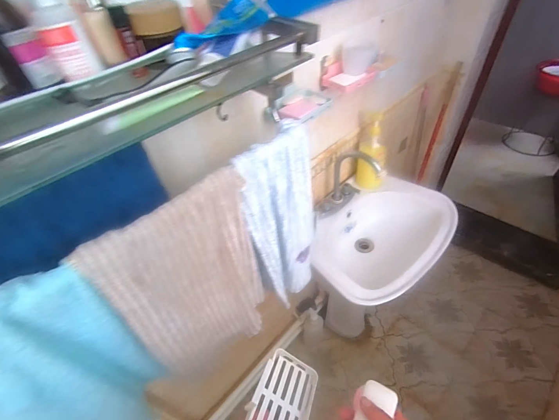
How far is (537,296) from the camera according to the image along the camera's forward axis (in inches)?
51.46

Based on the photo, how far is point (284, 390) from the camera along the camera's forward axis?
0.417 metres

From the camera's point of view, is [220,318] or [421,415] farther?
[421,415]

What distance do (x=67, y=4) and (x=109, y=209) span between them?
0.775 ft

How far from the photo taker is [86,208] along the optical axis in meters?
0.370

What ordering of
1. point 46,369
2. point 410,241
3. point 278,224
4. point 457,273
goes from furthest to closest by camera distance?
point 457,273 → point 410,241 → point 278,224 → point 46,369

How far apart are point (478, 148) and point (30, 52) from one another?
2323 millimetres

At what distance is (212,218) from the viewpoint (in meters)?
0.413

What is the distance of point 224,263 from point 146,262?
138 mm

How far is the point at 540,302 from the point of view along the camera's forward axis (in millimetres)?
1292

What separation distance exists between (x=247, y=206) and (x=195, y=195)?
0.097m

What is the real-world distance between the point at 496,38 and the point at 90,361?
1598mm

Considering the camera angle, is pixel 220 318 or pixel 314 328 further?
pixel 314 328

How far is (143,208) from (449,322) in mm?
1452

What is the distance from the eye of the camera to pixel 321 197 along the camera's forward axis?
2.972 feet

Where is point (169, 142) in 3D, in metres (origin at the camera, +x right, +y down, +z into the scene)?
(-0.177, -0.110, 0.458)

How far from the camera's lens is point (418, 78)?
1.051m

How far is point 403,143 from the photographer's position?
1251 millimetres

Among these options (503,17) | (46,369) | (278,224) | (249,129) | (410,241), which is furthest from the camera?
(503,17)

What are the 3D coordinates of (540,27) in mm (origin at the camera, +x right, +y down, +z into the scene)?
(1562, -1093, 1700)

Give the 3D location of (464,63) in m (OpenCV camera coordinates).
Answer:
(0.712, -0.562, 1.091)

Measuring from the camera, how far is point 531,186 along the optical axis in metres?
1.705

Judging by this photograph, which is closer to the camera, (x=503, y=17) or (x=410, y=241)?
(x=410, y=241)
